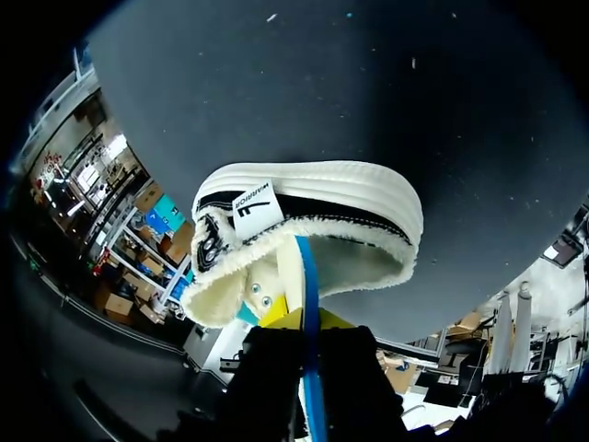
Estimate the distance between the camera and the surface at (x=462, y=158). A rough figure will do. ~7 cm
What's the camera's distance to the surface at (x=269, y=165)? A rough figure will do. ~14 cm
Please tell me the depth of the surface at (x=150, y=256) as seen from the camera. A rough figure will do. ~194 cm
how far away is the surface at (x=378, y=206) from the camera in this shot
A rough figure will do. ~9 cm
